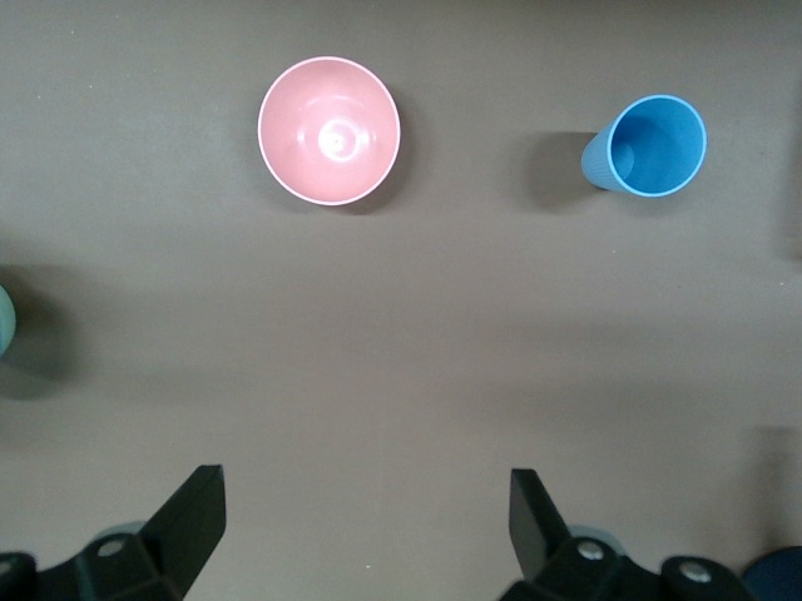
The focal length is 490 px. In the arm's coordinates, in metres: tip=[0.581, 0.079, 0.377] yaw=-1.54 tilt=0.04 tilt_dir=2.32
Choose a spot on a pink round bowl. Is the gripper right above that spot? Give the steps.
Pink round bowl: at (328, 127)
Spot straight below the gripper: (401, 307)
Offset right in the picture ≈ -0.071 m
Offset up in the picture ≈ 0.190 m
Picture right, in the arm's axes = (cos(yaw), sin(yaw)) = (cos(-1.54), sin(-1.54)) = (0.031, -1.000)
Picture up, in the arm's axes = (-sin(yaw), cos(yaw)) = (1.000, 0.031)
Move = offset right × picture right + offset up × picture up = -0.071 × (0.031, -1.000) + 0.190 × (1.000, 0.031) = (0.188, 0.077) m
Goal = tip + move = (0.581, 0.079) + (0.188, 0.077) = (0.769, 0.156) m
Distance to move = √(0.188² + 0.077²) = 0.203 m
Lined up (within 0.02 m)? 0.203 ≥ 0.02, so no
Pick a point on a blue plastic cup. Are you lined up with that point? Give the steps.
Blue plastic cup: at (652, 145)
Spot straight below the gripper: (401, 307)
Offset right in the picture ≈ 0.248 m
Offset up in the picture ≈ 0.162 m
Picture right, in the arm's axes = (cos(yaw), sin(yaw)) = (cos(-1.54), sin(-1.54)) = (0.031, -1.000)
Picture up, in the arm's axes = (-sin(yaw), cos(yaw)) = (1.000, 0.031)
Move = offset right × picture right + offset up × picture up = 0.248 × (0.031, -1.000) + 0.162 × (1.000, 0.031) = (0.170, -0.243) m
Goal = tip + move = (0.581, 0.079) + (0.170, -0.243) = (0.751, -0.164) m
Distance to move = √(0.170² + (-0.243)²) = 0.297 m
Lined up (within 0.02 m)? 0.297 ≥ 0.02, so no
